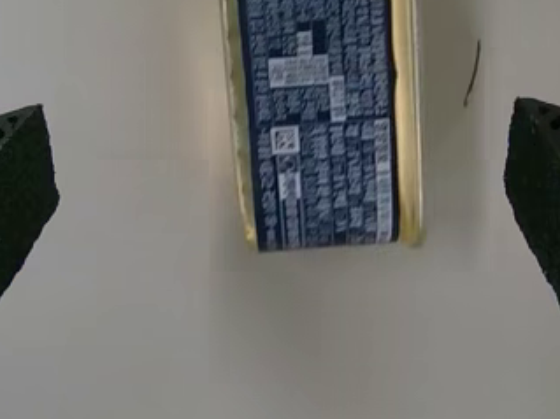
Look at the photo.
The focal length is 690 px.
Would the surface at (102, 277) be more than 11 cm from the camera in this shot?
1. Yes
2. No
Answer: 1
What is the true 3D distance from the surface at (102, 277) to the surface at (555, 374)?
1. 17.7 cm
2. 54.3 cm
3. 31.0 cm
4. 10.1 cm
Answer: 1
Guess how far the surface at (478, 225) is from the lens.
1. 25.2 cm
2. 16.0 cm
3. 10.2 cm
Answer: 1
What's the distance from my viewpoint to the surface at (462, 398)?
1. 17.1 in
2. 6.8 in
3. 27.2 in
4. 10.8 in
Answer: 4
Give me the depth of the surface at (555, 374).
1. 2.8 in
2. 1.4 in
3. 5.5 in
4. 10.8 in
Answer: 4
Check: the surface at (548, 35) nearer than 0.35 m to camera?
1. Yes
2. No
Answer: 1
